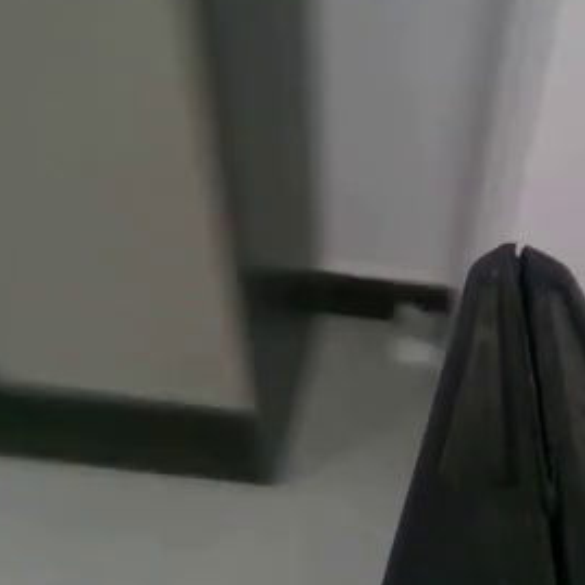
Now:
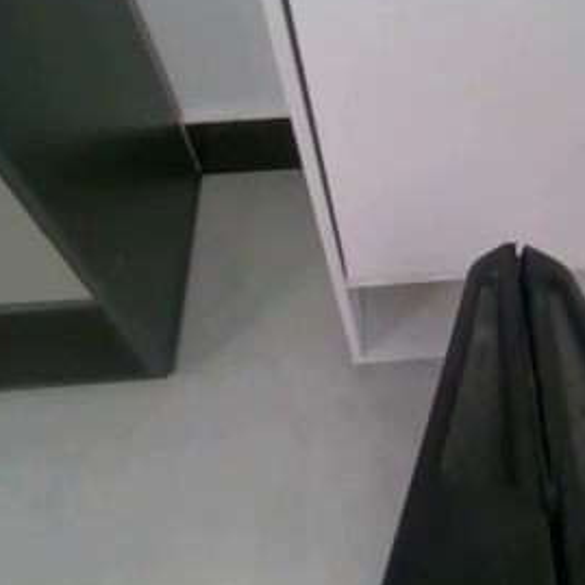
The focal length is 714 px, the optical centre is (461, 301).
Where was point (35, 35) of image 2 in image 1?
[269, 209]
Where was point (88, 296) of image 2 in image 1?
[249, 406]
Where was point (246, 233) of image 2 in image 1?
[354, 371]
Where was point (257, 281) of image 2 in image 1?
[358, 415]
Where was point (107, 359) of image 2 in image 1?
[230, 461]
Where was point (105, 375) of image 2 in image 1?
[222, 474]
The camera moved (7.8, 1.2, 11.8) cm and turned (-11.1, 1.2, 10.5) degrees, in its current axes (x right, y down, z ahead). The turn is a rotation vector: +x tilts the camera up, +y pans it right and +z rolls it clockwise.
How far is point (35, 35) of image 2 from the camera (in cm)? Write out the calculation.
In image 1: (269, 209)
Lens distortion: small
Without the rotation = (269, 209) rotated by (11.1, -1.2, -10.5) degrees = (218, 103)
Shift in x = 218 − 35 = 183 px
Pixels from centre = 218 − 461 = -243 px
Depth = (focal length × move right − pixels from centre × move ahead) ÷ shift = (714 × 7.8 − (-243) × 11.8) ÷ 183 = (5569.2 − (-2867.4)) ÷ 183 = 8436.6 ÷ 183 = 46.1 cm
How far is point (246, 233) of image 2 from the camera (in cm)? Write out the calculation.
In image 1: (354, 371)
Lens distortion: small
Without the rotation = (354, 371) rotated by (11.1, -1.2, -10.5) degrees = (341, 253)
Shift in x = 341 − 246 = 95 px
Pixels from centre = 341 − 461 = -120 px
Depth = (focal length × move right − pixels from centre × move ahead) ÷ shift = (714 × 7.8 − (-120) × 11.8) ÷ 95 = (5569.2 − (-1416)) ÷ 95 = 6985.2 ÷ 95 = 73.5 cm
